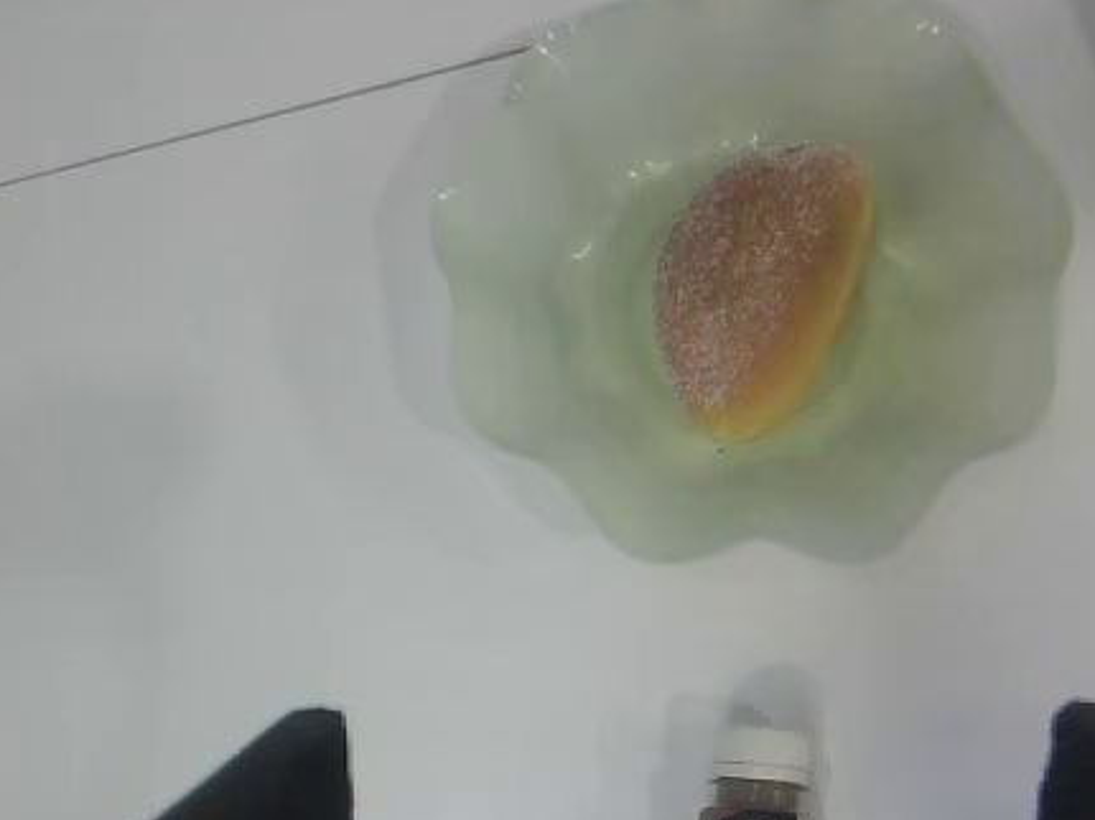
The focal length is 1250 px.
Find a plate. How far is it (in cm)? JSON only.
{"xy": [981, 380], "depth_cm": 44.3}
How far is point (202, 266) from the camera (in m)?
0.49
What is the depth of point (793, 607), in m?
0.46
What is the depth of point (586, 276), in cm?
47.9
